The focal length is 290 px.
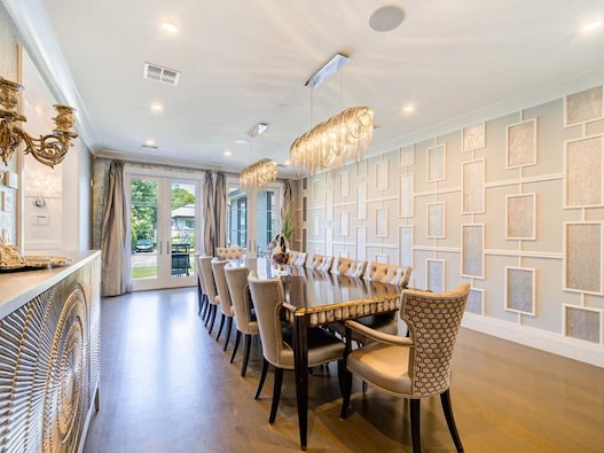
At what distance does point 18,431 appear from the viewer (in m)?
0.78

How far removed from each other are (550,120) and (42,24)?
4.81 m

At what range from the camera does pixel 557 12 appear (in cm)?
207

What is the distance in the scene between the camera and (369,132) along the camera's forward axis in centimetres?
261

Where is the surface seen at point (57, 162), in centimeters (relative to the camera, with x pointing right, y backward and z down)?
(-115, -148, -30)

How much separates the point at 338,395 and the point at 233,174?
5938mm

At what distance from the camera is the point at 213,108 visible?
392cm

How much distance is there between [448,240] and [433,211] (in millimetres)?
502

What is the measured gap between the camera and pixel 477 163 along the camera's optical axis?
12.7 feet

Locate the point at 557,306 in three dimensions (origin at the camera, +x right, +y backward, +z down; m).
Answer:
(2.82, -3.04, 0.89)

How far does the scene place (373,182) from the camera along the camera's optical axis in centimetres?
566

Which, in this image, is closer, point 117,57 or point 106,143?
point 117,57

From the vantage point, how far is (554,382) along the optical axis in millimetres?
2442

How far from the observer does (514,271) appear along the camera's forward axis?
135 inches

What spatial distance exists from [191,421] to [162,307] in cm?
343

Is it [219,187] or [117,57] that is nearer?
[117,57]

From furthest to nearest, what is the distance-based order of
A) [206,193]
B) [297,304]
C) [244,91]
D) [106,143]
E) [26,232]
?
[206,193], [106,143], [26,232], [244,91], [297,304]

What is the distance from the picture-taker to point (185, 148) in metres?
5.84

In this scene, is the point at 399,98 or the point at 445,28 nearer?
the point at 445,28

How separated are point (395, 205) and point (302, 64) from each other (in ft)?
9.99

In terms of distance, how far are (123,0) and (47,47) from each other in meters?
1.02

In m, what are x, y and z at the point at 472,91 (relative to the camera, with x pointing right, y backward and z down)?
(1.97, -3.29, -1.54)

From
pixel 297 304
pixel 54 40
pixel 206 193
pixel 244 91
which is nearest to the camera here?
pixel 297 304
